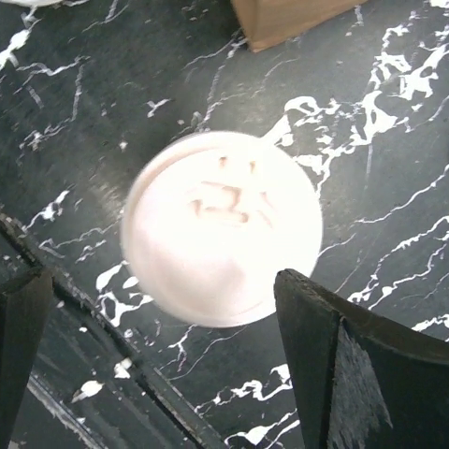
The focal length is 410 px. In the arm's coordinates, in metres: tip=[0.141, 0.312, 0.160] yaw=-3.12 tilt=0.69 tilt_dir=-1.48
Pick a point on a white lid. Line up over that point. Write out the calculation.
White lid: at (220, 226)
Going straight down, the gripper lands at: (167, 253)
Gap right in the image ≈ 0.023 m
Gap up in the image ≈ 0.013 m
Image right, in the arm's axes = (cos(yaw), sin(yaw)) = (cos(-3.12), sin(-3.12)) = (-1.000, -0.022)
Image up, in the arm's axes = (-sin(yaw), cos(yaw)) = (0.022, -1.000)
Move = gap right × image right + gap up × image up = 0.023 × (-1.000, -0.022) + 0.013 × (0.022, -1.000) = (-0.023, -0.014) m
Goal = tip + move = (0.141, 0.312) + (-0.023, -0.014) = (0.118, 0.298) m
Distance to move = √((-0.023)² + (-0.014)²) = 0.027 m
Lined up to begin with (within 0.02 m)? 0.027 ≥ 0.02, so no
